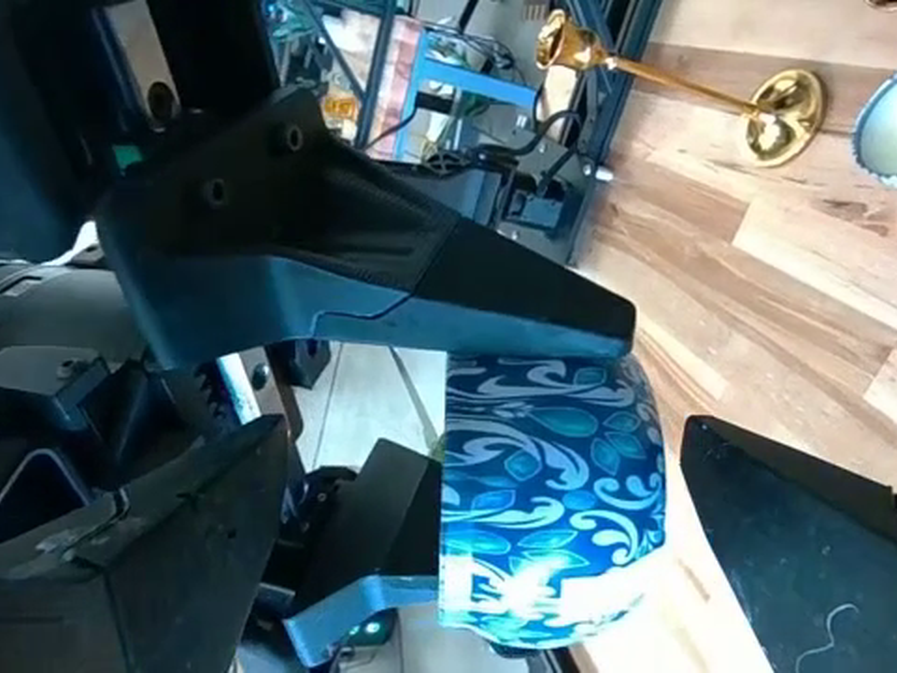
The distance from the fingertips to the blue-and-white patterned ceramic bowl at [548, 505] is 1.9 cm.
